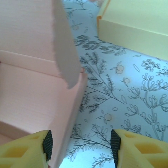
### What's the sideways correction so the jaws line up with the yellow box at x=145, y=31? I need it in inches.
Estimate: 3 inches to the right.

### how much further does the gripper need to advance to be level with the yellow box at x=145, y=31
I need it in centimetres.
Around 10 centimetres forward.

